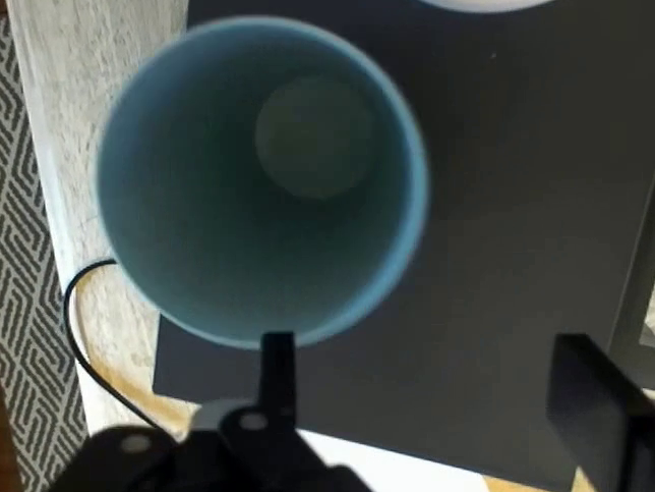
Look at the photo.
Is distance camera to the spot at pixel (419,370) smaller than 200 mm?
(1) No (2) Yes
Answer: 1
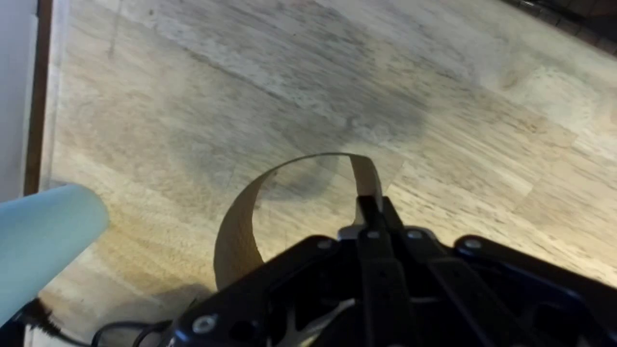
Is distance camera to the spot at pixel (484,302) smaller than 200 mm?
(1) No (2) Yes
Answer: 2
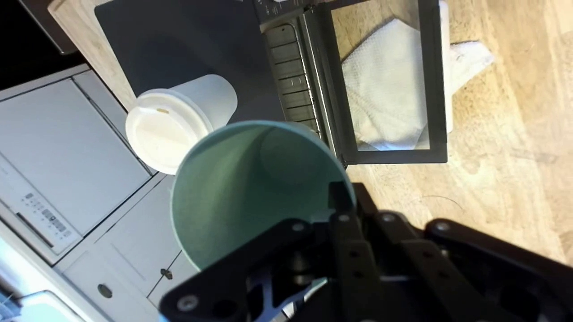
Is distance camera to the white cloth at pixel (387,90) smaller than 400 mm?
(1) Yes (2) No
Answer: 2
